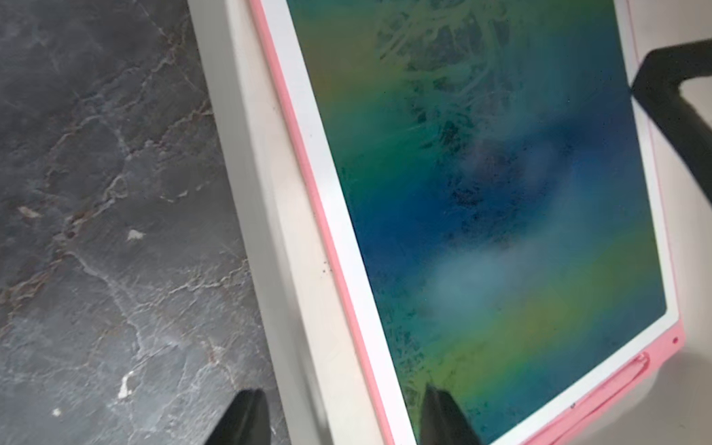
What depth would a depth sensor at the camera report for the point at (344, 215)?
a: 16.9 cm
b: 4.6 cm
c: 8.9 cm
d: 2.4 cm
a
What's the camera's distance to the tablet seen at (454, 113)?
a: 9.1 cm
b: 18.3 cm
b
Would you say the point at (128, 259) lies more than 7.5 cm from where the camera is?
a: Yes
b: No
a
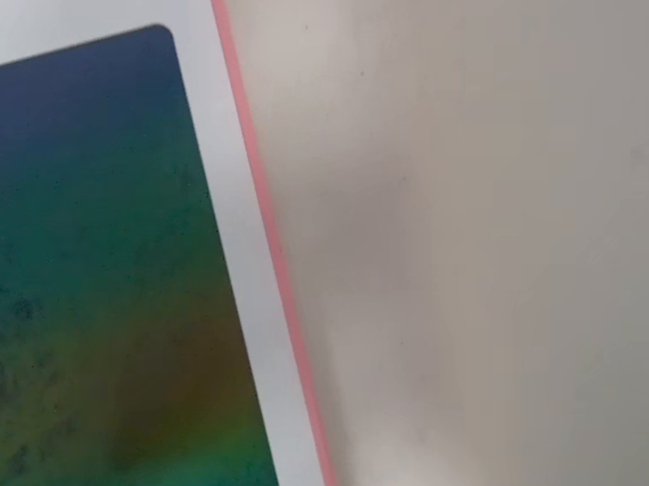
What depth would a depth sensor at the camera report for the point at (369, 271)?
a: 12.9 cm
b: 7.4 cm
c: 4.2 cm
a
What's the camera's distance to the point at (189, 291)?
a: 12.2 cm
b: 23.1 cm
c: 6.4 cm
a
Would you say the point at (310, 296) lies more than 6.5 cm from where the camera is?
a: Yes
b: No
a
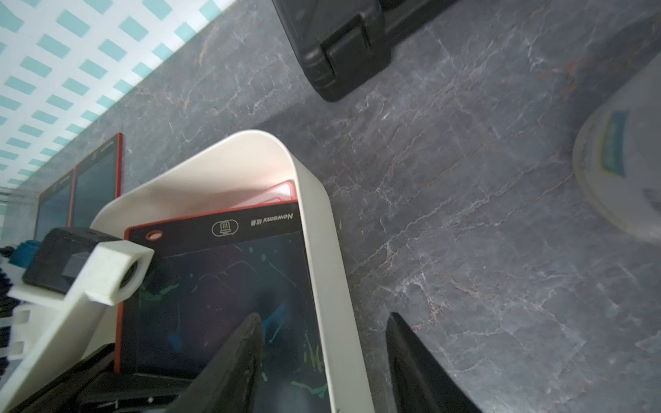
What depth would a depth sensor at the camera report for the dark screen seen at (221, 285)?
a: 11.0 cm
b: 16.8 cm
b
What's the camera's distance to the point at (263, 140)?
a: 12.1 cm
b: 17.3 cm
b
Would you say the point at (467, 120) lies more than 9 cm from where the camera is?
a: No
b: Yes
b
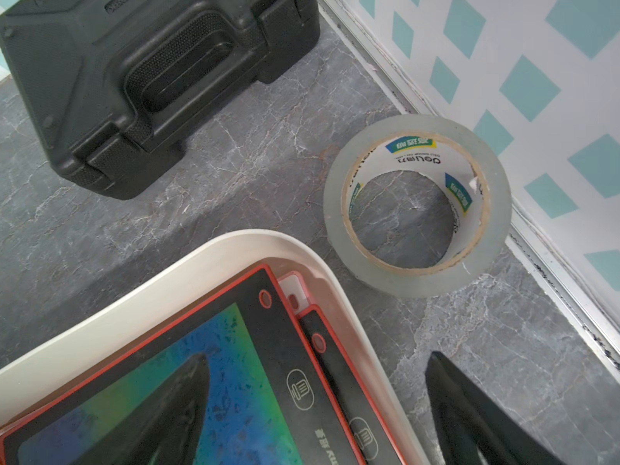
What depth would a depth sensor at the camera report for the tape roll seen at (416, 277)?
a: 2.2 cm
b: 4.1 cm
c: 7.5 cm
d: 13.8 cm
d
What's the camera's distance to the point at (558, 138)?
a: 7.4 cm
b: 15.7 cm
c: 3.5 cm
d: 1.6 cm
b
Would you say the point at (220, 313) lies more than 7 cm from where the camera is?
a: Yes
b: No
a
